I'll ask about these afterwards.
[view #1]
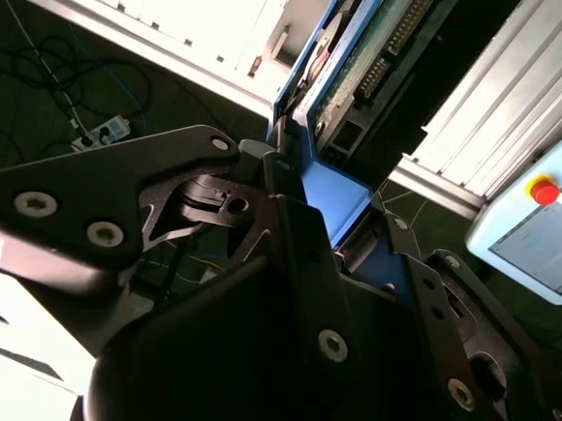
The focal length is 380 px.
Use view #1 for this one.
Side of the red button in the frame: right.
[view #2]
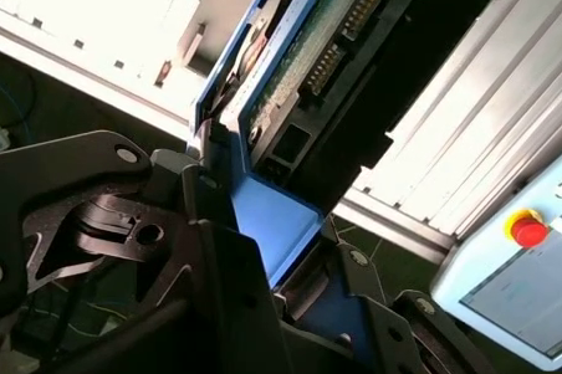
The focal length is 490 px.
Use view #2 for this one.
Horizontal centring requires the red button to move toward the left.
